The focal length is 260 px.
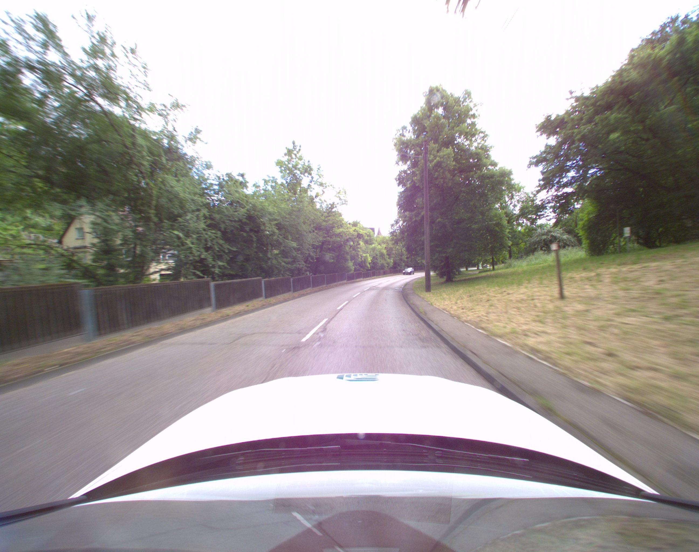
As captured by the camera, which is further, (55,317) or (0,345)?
(55,317)

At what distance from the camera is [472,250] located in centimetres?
2126

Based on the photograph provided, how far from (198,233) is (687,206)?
95.3 feet

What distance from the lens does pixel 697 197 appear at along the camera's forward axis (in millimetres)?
14610

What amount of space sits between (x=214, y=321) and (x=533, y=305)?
9763 millimetres

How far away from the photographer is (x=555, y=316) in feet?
20.7

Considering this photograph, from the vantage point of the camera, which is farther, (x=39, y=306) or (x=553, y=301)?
(x=553, y=301)

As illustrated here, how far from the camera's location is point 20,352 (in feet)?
13.5

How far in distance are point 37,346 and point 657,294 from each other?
1229cm

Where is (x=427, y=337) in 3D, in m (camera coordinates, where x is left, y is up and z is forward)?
(-1.79, -1.52, 6.43)

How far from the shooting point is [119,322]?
5.71 meters

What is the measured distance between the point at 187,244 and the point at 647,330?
62.2ft

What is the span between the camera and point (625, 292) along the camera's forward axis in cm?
677

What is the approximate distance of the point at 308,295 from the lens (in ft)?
59.4

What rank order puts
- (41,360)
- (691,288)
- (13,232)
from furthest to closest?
(13,232) > (691,288) > (41,360)

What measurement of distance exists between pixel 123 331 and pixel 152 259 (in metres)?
10.1

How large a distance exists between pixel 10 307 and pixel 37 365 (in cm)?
96

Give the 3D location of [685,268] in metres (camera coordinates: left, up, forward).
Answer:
(-9.48, 0.17, 7.49)

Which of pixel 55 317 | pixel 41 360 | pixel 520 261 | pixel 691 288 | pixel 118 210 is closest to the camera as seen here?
pixel 41 360

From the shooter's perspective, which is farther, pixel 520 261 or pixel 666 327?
pixel 520 261

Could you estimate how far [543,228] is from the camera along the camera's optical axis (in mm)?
46923

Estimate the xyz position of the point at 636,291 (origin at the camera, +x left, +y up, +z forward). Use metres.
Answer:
(-7.17, -0.42, 6.65)

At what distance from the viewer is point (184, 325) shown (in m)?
7.24
